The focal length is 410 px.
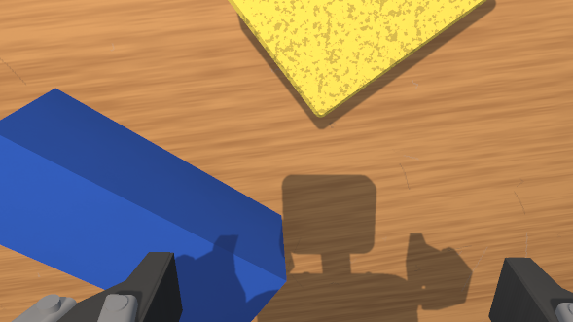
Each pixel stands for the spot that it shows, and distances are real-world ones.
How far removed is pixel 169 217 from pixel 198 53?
87mm

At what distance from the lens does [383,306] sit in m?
0.301

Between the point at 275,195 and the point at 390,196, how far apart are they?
7.3cm

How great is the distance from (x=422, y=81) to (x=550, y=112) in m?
0.083

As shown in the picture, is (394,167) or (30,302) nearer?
(394,167)

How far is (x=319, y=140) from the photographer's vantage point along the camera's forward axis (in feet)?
0.793

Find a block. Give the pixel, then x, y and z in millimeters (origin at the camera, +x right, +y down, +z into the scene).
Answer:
[126, 209], at (-72, 22, 185)

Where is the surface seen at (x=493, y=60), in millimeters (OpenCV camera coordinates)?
(116, -56, 227)

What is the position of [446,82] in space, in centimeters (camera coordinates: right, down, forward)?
(9.0, -4.5, 23.0)

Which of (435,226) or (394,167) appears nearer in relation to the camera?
(394,167)

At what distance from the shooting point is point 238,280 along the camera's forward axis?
206 millimetres

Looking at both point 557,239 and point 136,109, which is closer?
point 136,109

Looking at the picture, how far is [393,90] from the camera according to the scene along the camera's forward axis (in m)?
0.231

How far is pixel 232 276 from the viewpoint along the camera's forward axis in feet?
0.671

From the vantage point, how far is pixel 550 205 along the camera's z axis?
10.66 inches

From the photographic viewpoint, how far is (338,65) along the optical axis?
0.613 ft

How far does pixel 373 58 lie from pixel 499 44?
8.7 cm

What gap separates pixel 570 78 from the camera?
233 mm
